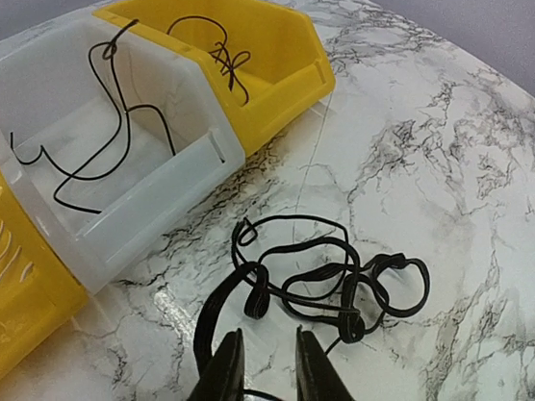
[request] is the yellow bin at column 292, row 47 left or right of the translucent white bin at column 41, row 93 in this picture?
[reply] right
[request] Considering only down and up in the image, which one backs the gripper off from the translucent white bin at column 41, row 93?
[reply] down
